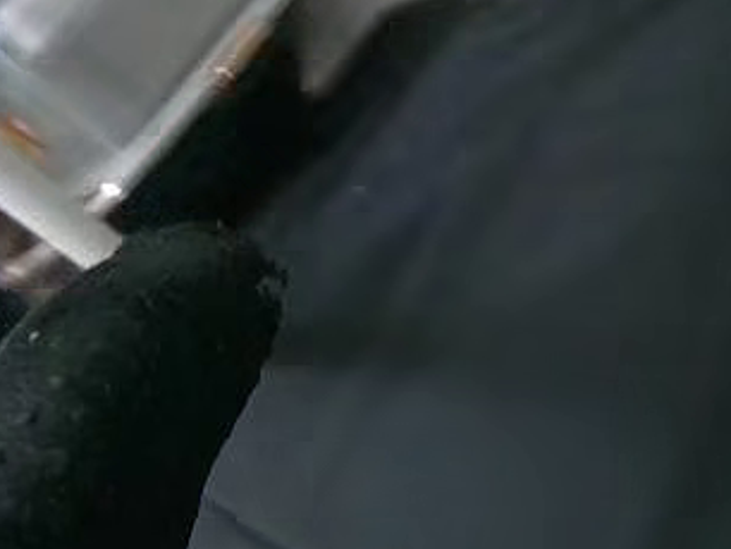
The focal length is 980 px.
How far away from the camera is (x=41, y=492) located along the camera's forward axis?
0.065 meters

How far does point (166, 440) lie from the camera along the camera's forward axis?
0.077 m

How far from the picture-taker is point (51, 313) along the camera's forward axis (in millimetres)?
81

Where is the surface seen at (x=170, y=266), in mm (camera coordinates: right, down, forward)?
(-16, -1, 88)

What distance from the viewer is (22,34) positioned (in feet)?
2.789

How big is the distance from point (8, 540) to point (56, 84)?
844mm

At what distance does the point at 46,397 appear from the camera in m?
0.070

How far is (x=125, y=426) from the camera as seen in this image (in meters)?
0.073

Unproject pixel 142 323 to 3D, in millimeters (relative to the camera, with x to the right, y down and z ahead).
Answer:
(-16, 4, 77)

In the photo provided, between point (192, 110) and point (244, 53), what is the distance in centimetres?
6.4

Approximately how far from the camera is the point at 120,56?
830mm

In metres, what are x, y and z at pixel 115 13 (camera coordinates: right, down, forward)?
(-0.205, -0.216, 0.831)

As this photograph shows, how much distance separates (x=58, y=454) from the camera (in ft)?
0.219

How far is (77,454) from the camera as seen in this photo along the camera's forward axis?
0.068 metres
